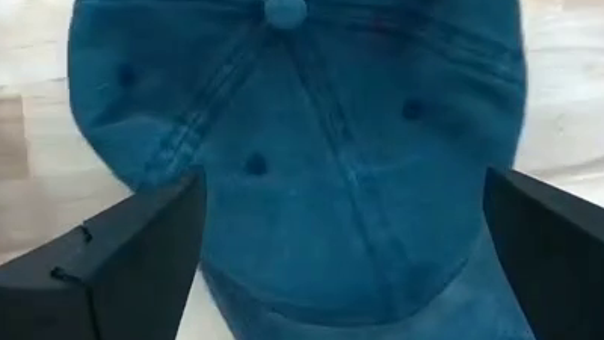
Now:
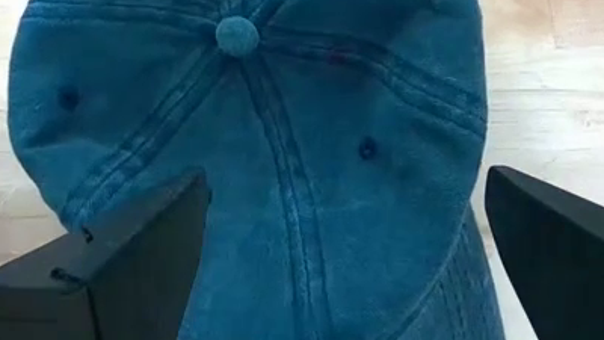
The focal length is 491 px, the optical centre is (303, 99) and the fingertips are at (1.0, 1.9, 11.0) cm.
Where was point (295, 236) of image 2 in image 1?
[356, 192]
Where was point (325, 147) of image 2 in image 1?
[371, 111]
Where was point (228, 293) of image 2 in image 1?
[299, 247]
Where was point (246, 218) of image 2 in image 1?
[306, 180]
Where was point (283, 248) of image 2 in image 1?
[346, 203]
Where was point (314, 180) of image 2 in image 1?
[363, 142]
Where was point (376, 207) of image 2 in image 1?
[430, 161]
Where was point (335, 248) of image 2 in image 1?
[395, 200]
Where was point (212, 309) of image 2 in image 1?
[286, 261]
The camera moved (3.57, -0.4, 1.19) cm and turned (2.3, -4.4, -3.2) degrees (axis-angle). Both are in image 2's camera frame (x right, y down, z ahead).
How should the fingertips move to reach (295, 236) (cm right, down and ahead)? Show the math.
Match in image 1: (356, 192)
Lens distortion: small
Corrected for the turn = (356, 192) rotated by (-2.3, 4.4, 3.2) degrees = (389, 218)
Disparity in x = 389 − 295 = 94 px
Pixels from centre = 389 − 303 = 86 px
Depth = (focal length × move right − pixels from centre × move ahead) ÷ disparity = (491 × 3.57 − 86 × 1.19) ÷ 94 = (1752.87 − 102.34) ÷ 94 = 1650.53 ÷ 94 = 17.6 cm
Right of the camera = (x − centre x) × depth ÷ focal length = (295 − 303) × 17.6 ÷ 491 = -0.3 cm
Down from the camera = (y − centre y) × depth ÷ focal length = (236 − 99) × 17.6 ÷ 491 = 4.9 cm
From the fingertips = (right, down, depth) − fingertips = (-0.3, 4.9, 17.6) − (1.0, 1.9, 11.0) = (-1.3, 3.0, 6.6) cm
Is that point where the fingertips would close? no
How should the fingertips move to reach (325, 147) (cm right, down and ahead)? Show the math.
Match in image 1: (371, 111)
Lens distortion: small
Corrected for the turn = (371, 111) rotated by (-2.3, 4.4, 3.2) degrees = (409, 136)
Disparity in x = 409 − 325 = 84 px
Pixels from centre = 409 − 303 = 106 px
Depth = (focal length × move right − pixels from centre × move ahead) ÷ disparity = (491 × 3.57 − 106 × 1.19) ÷ 84 = (1752.87 − 126.14) ÷ 84 = 1626.73 ÷ 84 = 19.4 cm
Right of the camera = (x − centre x) × depth ÷ focal length = (325 − 303) × 19.4 ÷ 491 = 0.9 cm
Down from the camera = (y − centre y) × depth ÷ focal length = (147 − 99) × 19.4 ÷ 491 = 1.9 cm
From the fingertips = (right, down, depth) − fingertips = (0.9, 1.9, 19.4) − (1.0, 1.9, 11.0) = (-0.1, 0.0, 8.4) cm
Is that point where the fingertips would close? no
